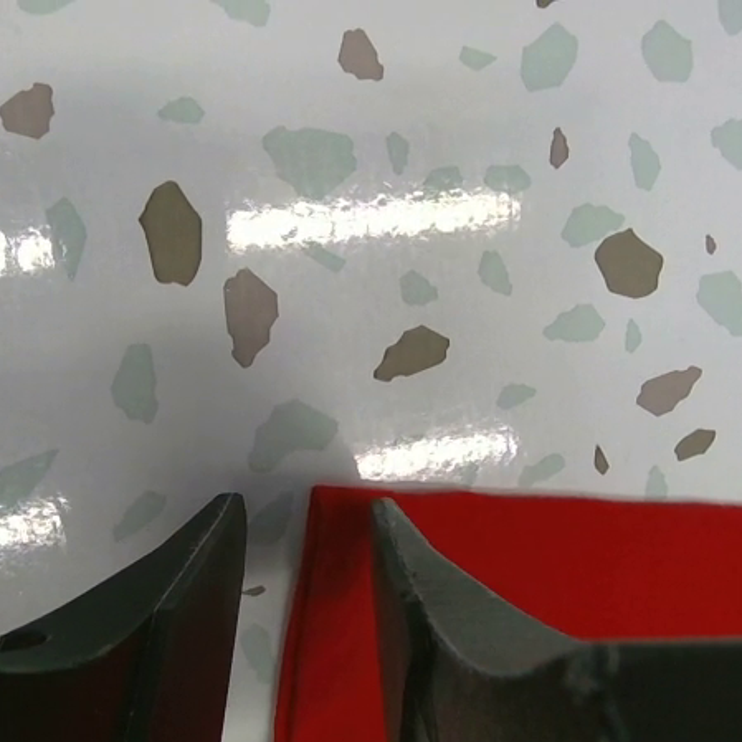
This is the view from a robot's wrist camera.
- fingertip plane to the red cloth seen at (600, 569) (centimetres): 0.7
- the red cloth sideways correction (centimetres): 8.3 right
